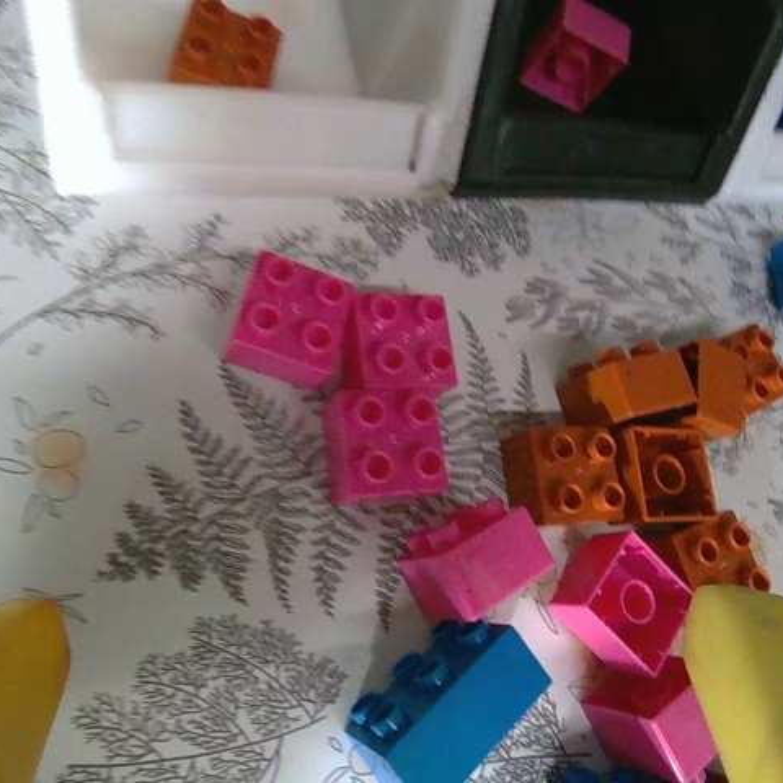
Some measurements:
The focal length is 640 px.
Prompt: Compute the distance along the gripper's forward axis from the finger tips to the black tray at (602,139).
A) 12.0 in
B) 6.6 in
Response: B

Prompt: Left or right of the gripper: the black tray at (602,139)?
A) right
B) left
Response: A

